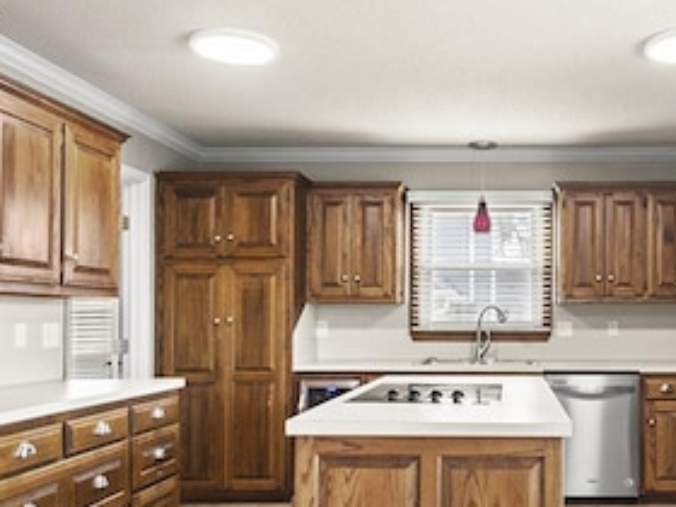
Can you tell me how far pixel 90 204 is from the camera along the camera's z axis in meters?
3.97

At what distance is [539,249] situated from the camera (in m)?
5.75

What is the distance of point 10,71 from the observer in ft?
13.7

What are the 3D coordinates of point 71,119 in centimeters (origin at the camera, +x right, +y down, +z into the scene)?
(-115, -59, 384)

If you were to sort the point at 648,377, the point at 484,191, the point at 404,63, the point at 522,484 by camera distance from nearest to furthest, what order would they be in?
the point at 522,484
the point at 404,63
the point at 648,377
the point at 484,191

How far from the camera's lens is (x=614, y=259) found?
5378 millimetres

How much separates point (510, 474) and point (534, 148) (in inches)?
158

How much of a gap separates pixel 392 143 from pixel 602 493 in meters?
2.97

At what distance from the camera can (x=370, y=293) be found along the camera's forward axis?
5.73m

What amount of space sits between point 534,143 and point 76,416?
12.2 ft

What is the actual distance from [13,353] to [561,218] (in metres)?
3.55

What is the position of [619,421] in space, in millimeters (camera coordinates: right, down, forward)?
(1920, 1149, 4958)

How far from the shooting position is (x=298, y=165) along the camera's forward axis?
6.22m

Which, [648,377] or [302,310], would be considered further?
[302,310]

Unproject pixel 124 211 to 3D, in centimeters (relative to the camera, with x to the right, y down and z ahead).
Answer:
(-134, -26, 547)

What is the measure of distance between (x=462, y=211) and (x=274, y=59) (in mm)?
2351

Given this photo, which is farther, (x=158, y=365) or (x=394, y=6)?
(x=158, y=365)

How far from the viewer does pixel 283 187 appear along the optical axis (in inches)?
216

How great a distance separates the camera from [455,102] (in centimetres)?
466

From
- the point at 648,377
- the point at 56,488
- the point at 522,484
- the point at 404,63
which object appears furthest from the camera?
the point at 648,377

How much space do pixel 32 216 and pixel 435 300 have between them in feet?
10.3

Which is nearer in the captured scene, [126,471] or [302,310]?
[126,471]

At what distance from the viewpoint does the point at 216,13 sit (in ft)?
11.5
